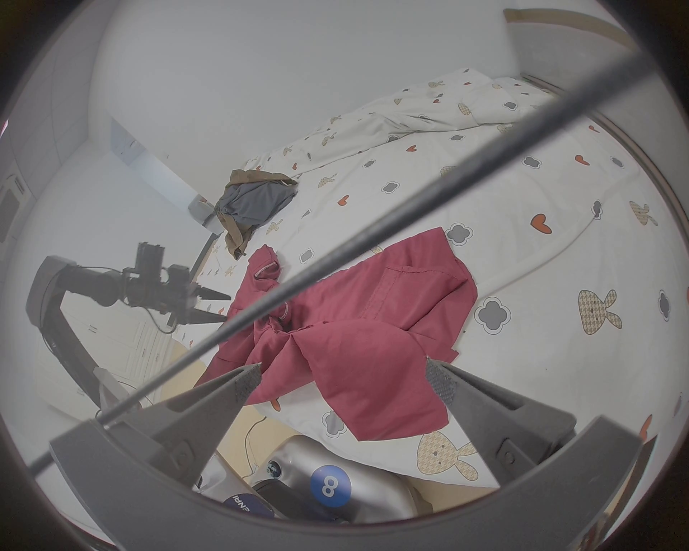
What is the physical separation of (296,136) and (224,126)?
24.60 inches

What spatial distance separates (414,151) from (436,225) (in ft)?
1.030

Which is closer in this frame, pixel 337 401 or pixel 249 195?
pixel 337 401

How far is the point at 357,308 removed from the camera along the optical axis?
11.94 inches

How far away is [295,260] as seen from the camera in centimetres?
48.0

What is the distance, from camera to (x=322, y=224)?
503 mm

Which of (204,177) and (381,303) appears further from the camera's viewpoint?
(204,177)

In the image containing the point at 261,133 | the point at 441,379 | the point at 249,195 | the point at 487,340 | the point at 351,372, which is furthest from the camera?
the point at 261,133

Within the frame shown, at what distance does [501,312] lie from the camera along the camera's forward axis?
0.193 meters

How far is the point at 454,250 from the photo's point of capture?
0.886 ft

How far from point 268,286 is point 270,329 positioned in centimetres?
16.6

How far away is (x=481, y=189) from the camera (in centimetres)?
29.1

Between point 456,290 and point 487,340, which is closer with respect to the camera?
point 487,340

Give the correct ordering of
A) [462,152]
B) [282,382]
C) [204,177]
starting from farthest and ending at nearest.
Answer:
1. [204,177]
2. [462,152]
3. [282,382]

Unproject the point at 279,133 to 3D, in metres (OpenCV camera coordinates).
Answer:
(-0.453, -0.998, 1.081)

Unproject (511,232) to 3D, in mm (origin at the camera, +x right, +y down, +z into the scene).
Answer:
(266, -67, 228)

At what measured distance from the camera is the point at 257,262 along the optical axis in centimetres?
46.1

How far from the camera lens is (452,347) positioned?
0.209 metres

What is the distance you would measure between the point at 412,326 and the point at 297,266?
12.71 inches

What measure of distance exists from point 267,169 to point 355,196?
883 millimetres

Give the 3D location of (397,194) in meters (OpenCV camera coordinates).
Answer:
(0.126, -0.189, 0.407)

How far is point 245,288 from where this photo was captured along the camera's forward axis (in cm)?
47.5

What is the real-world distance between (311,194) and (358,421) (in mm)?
682
